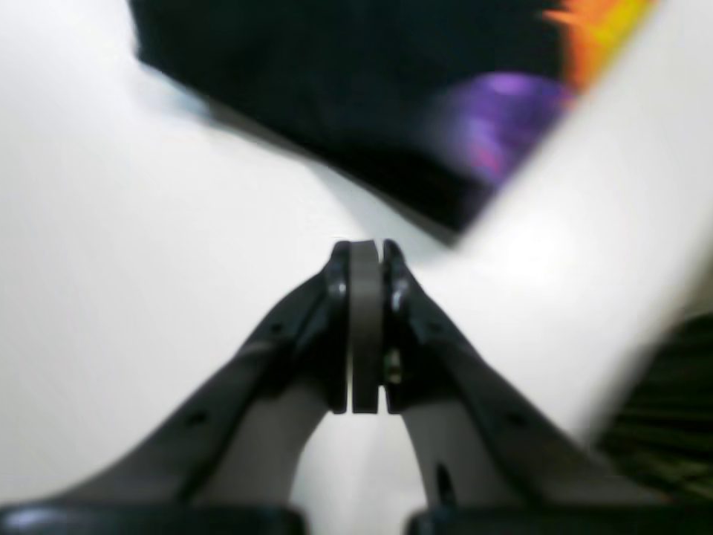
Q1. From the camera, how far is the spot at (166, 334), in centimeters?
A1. About 19.7 cm.

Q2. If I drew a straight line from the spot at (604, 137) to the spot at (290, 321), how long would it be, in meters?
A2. Roughly 0.190 m in a straight line.

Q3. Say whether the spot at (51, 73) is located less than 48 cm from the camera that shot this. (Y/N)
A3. Y

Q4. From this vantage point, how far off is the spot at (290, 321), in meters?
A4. Approximately 0.088 m.

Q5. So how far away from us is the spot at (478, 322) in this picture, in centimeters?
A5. That's 18.1 cm.

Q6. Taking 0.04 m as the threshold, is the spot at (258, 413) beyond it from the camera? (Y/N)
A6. Y

